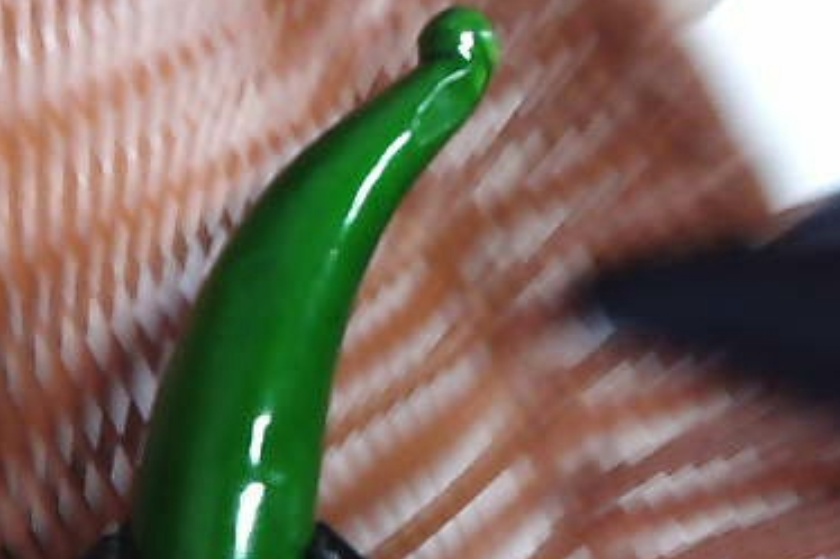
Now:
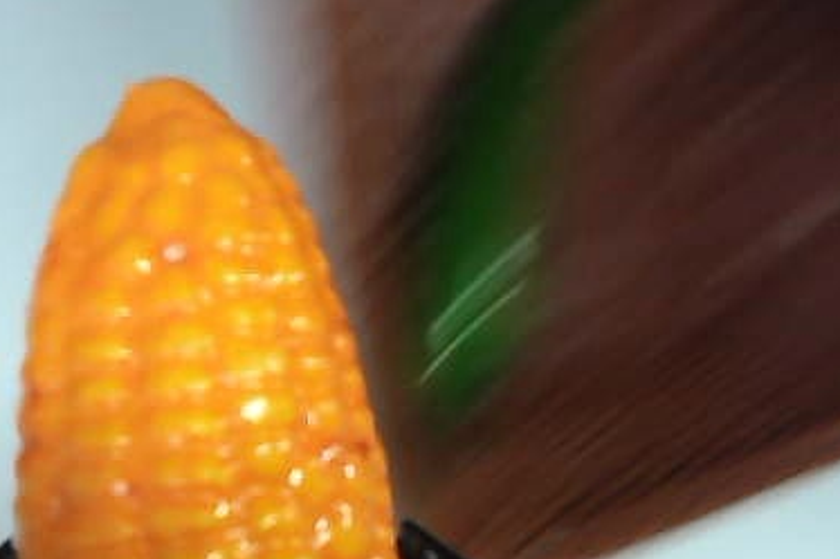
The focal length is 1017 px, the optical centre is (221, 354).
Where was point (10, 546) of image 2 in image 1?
on the gripper
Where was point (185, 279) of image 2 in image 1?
out of view
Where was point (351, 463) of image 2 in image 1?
moved
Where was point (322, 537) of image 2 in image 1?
moved
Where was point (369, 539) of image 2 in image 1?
moved
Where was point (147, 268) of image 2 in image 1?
out of view
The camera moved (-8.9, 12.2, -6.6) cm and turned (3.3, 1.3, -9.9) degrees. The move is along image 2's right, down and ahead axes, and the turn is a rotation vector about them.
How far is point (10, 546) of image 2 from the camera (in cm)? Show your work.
Match in image 1: it moves with the camera, so can't triangulate
Depth ≈ 12.1 cm
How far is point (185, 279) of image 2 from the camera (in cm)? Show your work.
Match in image 1: out of view, so can't triangulate
Depth ≈ 10.8 cm
